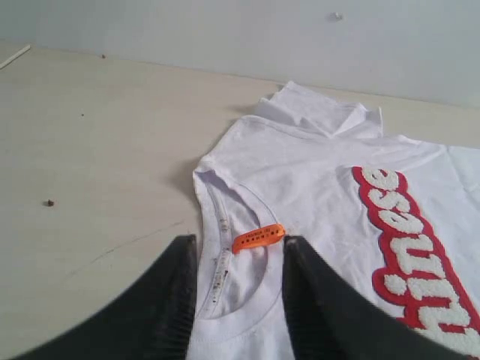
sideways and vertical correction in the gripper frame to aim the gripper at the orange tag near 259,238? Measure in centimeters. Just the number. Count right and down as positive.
[1.7, 11.0]
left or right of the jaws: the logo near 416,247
right
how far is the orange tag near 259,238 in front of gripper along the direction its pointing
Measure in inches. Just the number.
7.5
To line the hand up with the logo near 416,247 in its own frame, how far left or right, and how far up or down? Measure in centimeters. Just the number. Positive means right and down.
[17.5, 13.6]
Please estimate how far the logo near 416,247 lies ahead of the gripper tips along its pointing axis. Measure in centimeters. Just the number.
21.6
